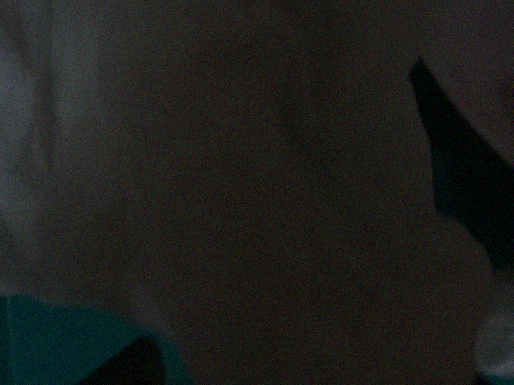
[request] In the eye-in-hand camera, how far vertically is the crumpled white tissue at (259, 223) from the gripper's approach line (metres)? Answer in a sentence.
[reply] That's 0.028 metres up, gripper frame.
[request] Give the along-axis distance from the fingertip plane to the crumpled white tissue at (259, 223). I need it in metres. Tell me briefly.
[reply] Approx. 0.007 metres.
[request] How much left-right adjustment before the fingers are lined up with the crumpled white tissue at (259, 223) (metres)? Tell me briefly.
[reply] Approximately 0.005 metres left.
